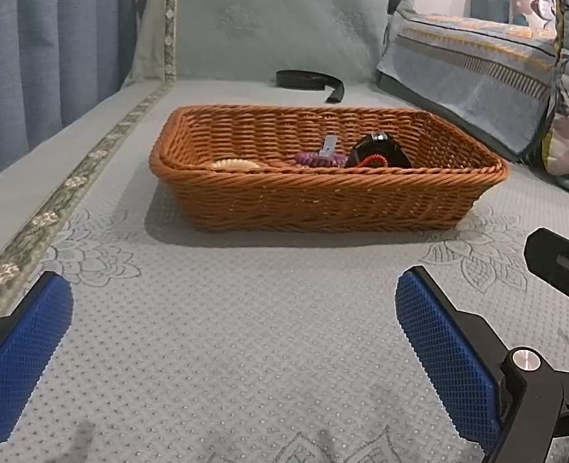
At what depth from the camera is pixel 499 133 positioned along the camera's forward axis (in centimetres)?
63.6

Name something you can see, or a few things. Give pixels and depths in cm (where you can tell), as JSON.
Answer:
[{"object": "black watch", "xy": [378, 150], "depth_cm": 36.2}, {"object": "brown wicker basket", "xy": [324, 203], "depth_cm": 31.1}, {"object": "cream bracelet", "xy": [233, 166]}, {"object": "black strap", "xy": [307, 81], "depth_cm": 106.3}]

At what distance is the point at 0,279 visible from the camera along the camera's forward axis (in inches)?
9.53

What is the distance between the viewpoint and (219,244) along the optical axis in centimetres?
31.0

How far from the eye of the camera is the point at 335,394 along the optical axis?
19.5cm

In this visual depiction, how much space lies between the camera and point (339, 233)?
0.33 metres

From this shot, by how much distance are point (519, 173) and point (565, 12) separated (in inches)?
9.63

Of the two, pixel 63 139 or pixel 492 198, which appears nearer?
pixel 492 198

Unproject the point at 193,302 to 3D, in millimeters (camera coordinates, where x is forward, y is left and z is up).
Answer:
(251, 55, -44)

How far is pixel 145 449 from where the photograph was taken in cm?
15.7

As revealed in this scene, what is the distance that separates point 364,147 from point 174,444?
282 mm

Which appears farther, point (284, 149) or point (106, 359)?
point (284, 149)

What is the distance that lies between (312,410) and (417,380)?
0.192 feet

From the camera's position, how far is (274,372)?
0.676 feet

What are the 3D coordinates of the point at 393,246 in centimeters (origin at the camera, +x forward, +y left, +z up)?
(32.0, -8.5, -1.4)

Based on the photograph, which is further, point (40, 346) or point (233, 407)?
point (233, 407)

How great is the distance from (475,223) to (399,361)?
20.2 cm

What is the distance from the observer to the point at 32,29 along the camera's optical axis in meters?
0.59
